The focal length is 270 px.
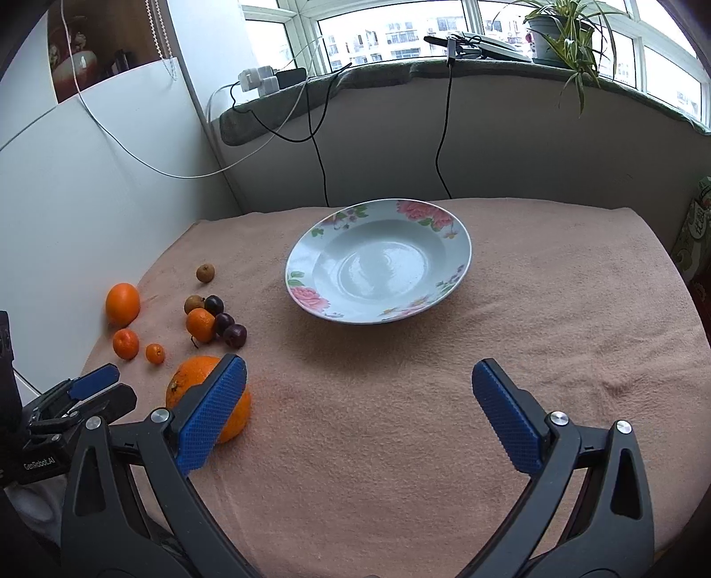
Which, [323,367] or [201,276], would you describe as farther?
[201,276]

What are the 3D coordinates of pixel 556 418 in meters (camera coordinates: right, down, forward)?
(0.061, 0.042, 0.060)

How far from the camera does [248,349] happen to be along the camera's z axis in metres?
0.240

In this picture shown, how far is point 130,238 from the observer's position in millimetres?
360

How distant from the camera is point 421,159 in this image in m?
0.440

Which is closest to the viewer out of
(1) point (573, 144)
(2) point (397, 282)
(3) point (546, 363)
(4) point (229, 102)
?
(3) point (546, 363)

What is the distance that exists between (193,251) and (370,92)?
409 millimetres

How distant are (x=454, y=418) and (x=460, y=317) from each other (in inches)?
3.46

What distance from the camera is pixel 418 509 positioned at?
0.117 meters

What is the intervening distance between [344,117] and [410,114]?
116mm

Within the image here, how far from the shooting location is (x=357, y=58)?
92.0 centimetres

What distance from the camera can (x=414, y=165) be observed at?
0.451 m

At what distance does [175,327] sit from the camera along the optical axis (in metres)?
0.287

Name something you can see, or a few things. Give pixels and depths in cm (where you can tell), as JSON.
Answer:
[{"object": "plate", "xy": [462, 249], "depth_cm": 23.0}, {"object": "big orange", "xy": [191, 378]}, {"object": "cloth-covered table", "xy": [555, 311], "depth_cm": 19.0}]

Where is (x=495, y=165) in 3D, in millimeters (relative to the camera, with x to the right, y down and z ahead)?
(243, -203, 408)

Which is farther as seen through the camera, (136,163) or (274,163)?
(274,163)

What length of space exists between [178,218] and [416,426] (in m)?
0.560

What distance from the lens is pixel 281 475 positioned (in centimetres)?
14.8
